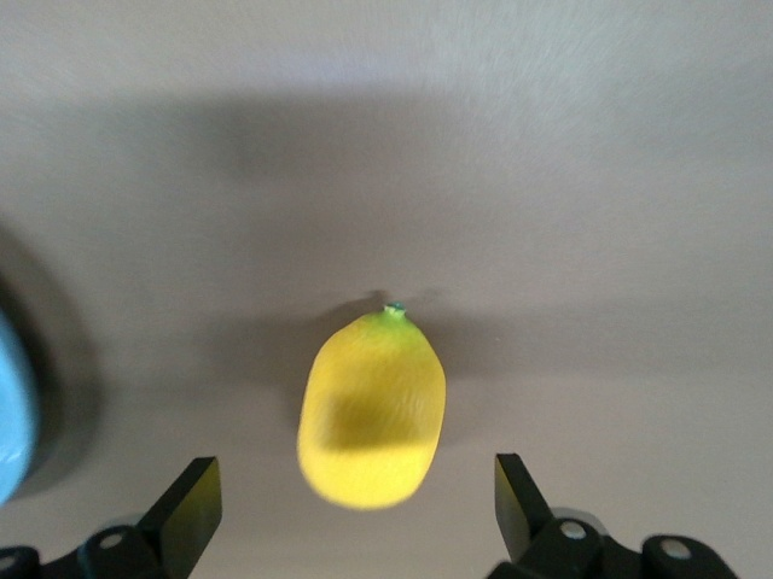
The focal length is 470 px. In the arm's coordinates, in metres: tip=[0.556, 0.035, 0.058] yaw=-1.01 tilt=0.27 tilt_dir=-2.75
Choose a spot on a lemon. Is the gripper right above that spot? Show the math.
Lemon: pixel (375, 401)
Going straight down, the gripper lands at: (363, 428)
Offset right in the image: about 0.004 m
Offset up in the image: about 0.010 m
Image right, in the arm's axes = (cos(yaw), sin(yaw)) = (cos(-1.01), sin(-1.01)) = (0.532, -0.847)
Image up, in the arm's axes = (-sin(yaw), cos(yaw)) = (0.847, 0.532)
Move = offset right * image right + offset up * image up = 0.004 * (0.532, -0.847) + 0.010 * (0.847, 0.532) = (0.011, 0.002) m
New position = tip + move = (0.556, 0.035) + (0.011, 0.002) = (0.567, 0.037) m
Length of the move = sqrt(0.011^2 + 0.002^2) = 0.011 m
Lined up (within 0.02 m)? 0.011 < 0.02, so yes
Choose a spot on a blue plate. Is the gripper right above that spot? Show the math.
Blue plate: pixel (19, 419)
Going straight down, the gripper lands at: (363, 428)
Offset right in the image: about -0.165 m
Offset up in the image: about -0.019 m
Image right, in the arm's axes = (cos(yaw), sin(yaw)) = (cos(-1.01), sin(-1.01)) = (0.532, -0.847)
Image up, in the arm's axes = (-sin(yaw), cos(yaw)) = (0.847, 0.532)
Move = offset right * image right + offset up * image up = -0.165 * (0.532, -0.847) + (-0.019) * (0.847, 0.532) = (-0.104, 0.130) m
New position = tip + move = (0.556, 0.035) + (-0.104, 0.130) = (0.452, 0.165) m
Length of the move = sqrt((-0.104)^2 + 0.130^2) = 0.166 m
Lined up (within 0.02 m)? 0.166 >= 0.02, so no
